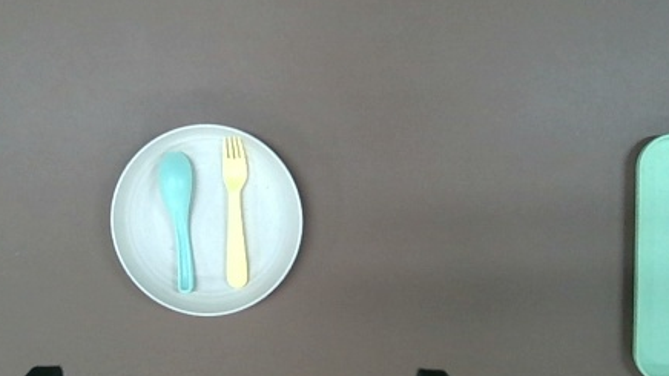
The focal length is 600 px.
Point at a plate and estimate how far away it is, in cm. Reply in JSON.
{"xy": [141, 226], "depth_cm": 63.6}
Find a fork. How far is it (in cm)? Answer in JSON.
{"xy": [233, 152], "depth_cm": 62.5}
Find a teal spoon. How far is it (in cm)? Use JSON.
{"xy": [175, 177], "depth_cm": 61.9}
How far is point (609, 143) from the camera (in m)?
0.623
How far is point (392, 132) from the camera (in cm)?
62.9
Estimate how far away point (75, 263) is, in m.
0.642
